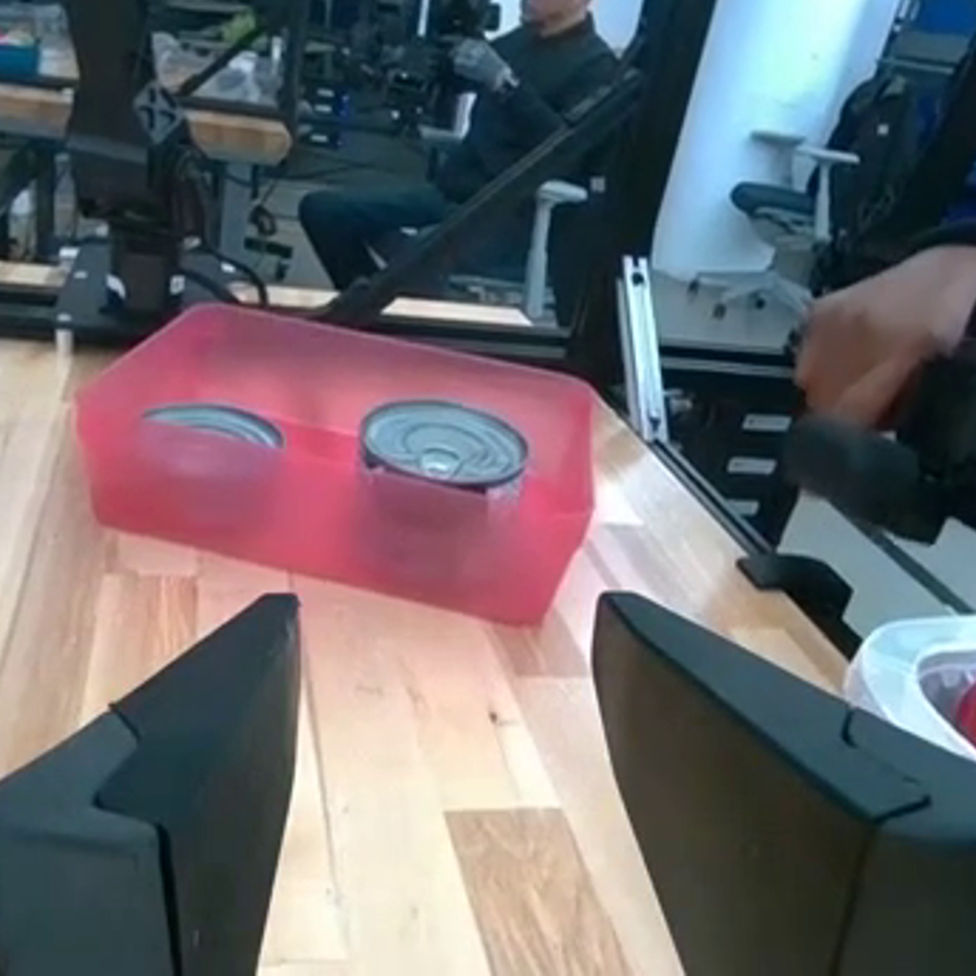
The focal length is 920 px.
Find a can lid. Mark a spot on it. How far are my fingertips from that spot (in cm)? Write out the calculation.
Where the fingertips would meet: at (462, 634), depth ≈ 11.0 cm
Can lid: at (438, 441), depth ≈ 45.7 cm
Forward = object depth - fingertip depth = 45.7 - 11.0 = 34.7 cm
Right of the fingertips ≈ 2.0 cm
Down from the fingertips ≈ -3.5 cm
Straight-line distance = sqrt(forward^2 + right^2 + down^2) = sqrt(34.7^2 + 2.0^2 + (-3.5)^2) = 34.9 cm
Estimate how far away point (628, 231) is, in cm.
70.8
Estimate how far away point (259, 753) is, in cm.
8.2
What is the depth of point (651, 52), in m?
0.649
